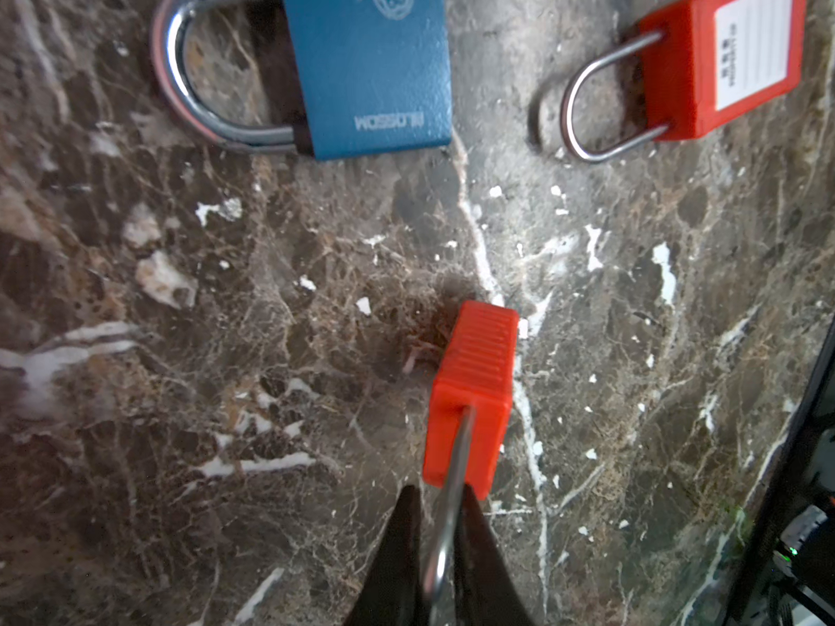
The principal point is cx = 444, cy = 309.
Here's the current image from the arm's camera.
Relative to the camera, where is the padlock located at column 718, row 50? Axes are x right, y down, z forward; units are centimetres. [8.9, -7.3, 11.0]
With x right, y down, z forward as the camera axes, give the position of the white label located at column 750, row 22 relative to the gripper's fingertips in centimetres. [10.0, -13.3, 1.6]
